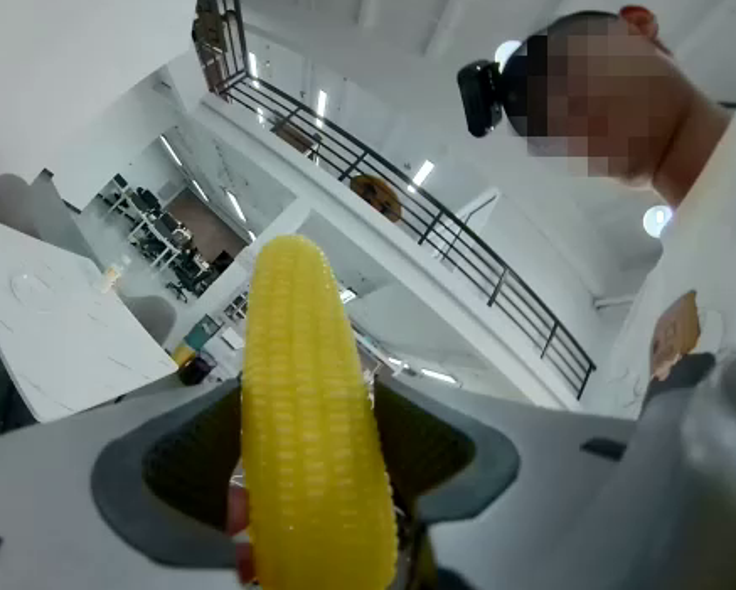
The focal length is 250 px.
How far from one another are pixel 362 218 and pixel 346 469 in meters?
2.909

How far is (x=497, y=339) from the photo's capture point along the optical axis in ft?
10.779

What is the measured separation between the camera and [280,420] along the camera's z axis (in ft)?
0.320

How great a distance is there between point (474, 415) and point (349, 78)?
538.8 centimetres

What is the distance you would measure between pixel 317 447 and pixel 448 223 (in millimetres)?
4009

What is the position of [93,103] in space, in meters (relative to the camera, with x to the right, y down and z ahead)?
(-1.529, -1.076, 0.650)

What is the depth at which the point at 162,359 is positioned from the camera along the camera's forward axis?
0.793 m

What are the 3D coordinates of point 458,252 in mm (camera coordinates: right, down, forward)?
(1281, -571, 3573)

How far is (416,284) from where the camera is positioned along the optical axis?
9.970 ft

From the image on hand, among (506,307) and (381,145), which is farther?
(381,145)

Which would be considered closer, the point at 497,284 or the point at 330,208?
the point at 330,208

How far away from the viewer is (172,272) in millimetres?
4991

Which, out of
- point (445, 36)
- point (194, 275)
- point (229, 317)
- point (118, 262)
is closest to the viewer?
point (118, 262)

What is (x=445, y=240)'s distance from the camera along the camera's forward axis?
347.4cm

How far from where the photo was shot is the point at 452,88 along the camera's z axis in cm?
372.4

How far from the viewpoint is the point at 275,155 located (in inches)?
106.71

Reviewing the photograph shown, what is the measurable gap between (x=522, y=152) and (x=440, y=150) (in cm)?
179.1

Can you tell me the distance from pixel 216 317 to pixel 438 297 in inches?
100.49

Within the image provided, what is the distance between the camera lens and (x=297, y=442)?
94 mm

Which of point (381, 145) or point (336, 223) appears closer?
point (336, 223)

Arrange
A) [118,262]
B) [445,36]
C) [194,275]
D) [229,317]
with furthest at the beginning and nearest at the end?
[194,275] > [445,36] > [229,317] > [118,262]

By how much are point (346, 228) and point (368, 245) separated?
318 millimetres

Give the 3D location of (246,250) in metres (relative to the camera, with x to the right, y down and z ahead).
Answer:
(-1.303, -0.467, 2.508)
